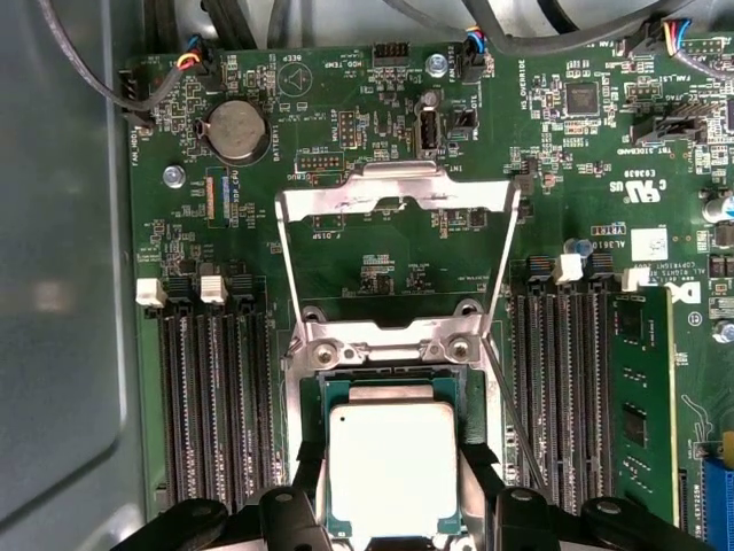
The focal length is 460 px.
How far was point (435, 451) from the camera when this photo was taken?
0.476 ft

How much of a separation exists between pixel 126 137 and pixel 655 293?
182mm

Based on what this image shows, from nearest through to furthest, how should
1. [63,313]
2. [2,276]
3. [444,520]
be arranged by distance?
[2,276] → [63,313] → [444,520]

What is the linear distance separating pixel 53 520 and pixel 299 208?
0.104 m

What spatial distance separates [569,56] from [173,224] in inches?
6.05

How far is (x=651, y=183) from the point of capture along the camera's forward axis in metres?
0.161

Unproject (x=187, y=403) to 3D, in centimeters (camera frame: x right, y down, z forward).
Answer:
(-6.3, 4.3, 15.8)

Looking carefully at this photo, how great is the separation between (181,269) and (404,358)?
0.085 m

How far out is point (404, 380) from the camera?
0.152 meters

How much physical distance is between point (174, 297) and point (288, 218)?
2.11 inches

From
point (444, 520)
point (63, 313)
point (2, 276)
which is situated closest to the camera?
point (2, 276)

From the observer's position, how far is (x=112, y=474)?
14.5cm

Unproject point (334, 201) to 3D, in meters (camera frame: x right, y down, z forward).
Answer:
(-0.008, -0.020, 0.113)

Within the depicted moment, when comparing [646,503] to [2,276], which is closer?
[2,276]

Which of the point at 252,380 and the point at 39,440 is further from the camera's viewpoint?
the point at 252,380

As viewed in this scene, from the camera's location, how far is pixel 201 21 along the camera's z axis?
0.175m

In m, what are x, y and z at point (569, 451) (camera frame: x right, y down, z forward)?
(0.072, 0.060, 0.160)

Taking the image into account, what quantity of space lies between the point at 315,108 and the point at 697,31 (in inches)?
5.97

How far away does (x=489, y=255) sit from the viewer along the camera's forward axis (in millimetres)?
162

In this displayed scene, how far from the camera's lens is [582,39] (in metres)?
0.154

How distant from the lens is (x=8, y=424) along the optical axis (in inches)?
4.15

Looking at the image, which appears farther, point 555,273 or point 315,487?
point 555,273

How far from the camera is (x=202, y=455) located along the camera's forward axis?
15.9cm
